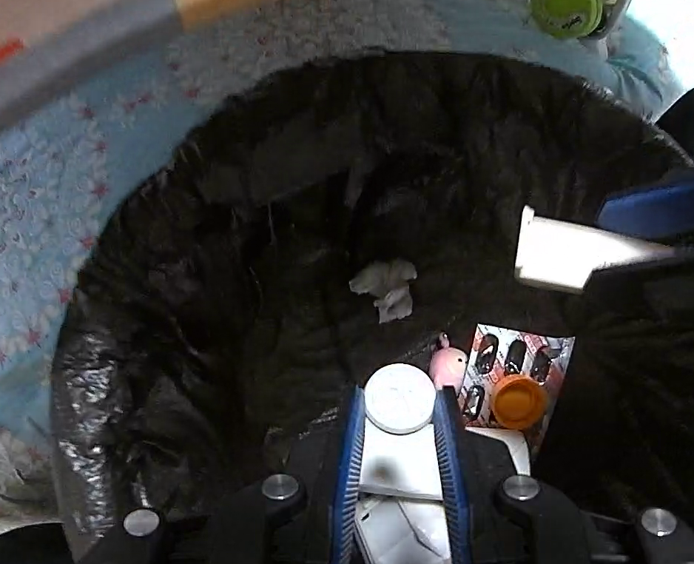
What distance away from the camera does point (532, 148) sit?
15.8 cm

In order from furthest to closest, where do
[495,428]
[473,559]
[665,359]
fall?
[495,428] > [665,359] > [473,559]

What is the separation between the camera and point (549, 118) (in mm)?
142

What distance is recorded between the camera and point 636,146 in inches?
5.22

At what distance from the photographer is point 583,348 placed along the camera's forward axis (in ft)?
0.72

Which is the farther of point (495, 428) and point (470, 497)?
point (495, 428)

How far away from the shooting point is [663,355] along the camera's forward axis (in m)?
0.17

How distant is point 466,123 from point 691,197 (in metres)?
0.08

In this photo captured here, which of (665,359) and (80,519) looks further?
(665,359)

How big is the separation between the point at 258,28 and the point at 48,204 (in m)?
0.21

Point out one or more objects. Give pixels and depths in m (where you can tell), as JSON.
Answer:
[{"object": "pill blister pack", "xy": [522, 367], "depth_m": 0.230}, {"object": "black bag", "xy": [207, 257]}, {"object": "white round cap", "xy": [399, 399], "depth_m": 0.121}, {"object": "light blue skirt", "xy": [9, 228]}, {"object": "crumpled tissue", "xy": [385, 287], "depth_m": 0.259}, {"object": "cover", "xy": [562, 257], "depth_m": 0.119}]

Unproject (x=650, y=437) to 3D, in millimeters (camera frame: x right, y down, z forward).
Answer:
(138, 72, 165)

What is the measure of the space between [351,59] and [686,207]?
0.338 feet

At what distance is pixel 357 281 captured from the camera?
260mm

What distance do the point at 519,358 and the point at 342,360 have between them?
97 mm

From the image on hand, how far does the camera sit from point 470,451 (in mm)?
89

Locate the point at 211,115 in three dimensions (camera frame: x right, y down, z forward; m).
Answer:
(-0.035, -0.041, 0.105)

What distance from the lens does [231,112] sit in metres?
0.10
